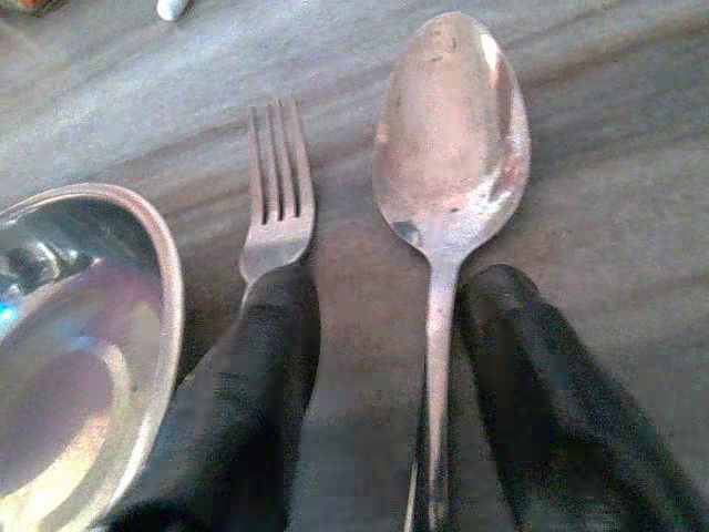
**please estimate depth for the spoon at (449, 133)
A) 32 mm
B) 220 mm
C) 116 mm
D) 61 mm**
C

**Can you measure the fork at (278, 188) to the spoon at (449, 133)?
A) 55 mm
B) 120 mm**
A

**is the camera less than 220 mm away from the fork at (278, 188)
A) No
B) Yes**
B

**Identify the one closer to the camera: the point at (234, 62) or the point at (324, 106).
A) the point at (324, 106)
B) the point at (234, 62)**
A

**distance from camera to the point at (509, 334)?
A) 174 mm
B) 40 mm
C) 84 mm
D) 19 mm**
C

